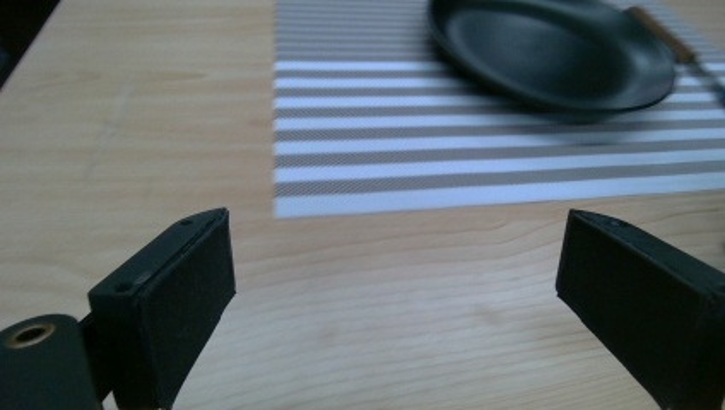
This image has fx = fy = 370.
**Question:** Find the distance between point 264,137 and the camera.
**Answer:** 24.4 centimeters

**Question:** Find the distance between point 69,35 and the camera.
**Answer:** 29.0 centimeters

**Question:** Find the distance between point 582,175 and the camera.
**Answer:** 25.2 centimeters

**Question:** Find the distance between point 724,245 and the camera.
**Answer:** 22.8 centimeters

**Question:** Find the distance between point 98,132 and the camera.
**Answer:** 23.3 centimeters

